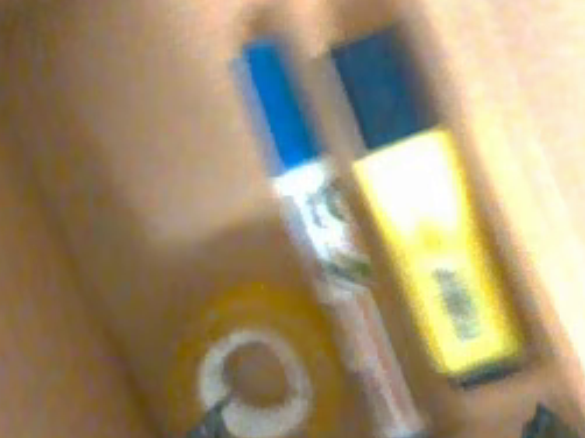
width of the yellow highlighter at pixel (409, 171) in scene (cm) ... 2.9
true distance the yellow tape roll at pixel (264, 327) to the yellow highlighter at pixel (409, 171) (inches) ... 2.6
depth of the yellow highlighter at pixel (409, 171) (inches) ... 8.8
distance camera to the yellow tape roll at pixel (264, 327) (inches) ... 9.2
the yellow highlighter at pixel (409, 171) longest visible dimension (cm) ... 11.3
